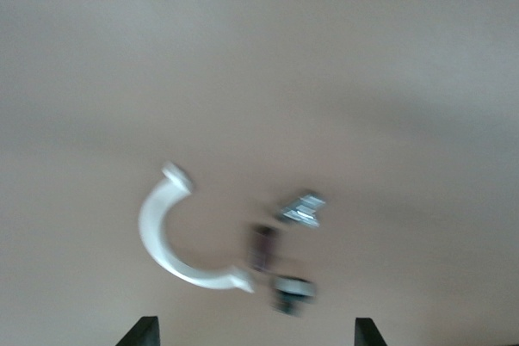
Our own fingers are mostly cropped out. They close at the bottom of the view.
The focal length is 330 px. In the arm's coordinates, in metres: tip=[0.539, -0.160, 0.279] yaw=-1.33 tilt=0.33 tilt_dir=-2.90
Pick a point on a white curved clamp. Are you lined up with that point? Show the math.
White curved clamp: at (152, 226)
Where the gripper would land: (268, 167)
Gap right in the image ≈ -0.161 m
Gap up in the image ≈ -0.079 m
Image right, in the arm's axes = (cos(yaw), sin(yaw)) = (cos(-1.33), sin(-1.33)) = (0.238, -0.971)
Image up, in the arm's axes = (-sin(yaw), cos(yaw)) = (0.971, 0.238)
Move = gap right · image right + gap up · image up = -0.161 · (0.238, -0.971) + (-0.079) · (0.971, 0.238) = (-0.115, 0.138) m
New position = tip + move = (0.539, -0.160) + (-0.115, 0.138) = (0.424, -0.022) m
Distance to move = √((-0.115)² + 0.138²) = 0.180 m
Lined up (within 0.02 m)? 0.180 ≥ 0.02, so no
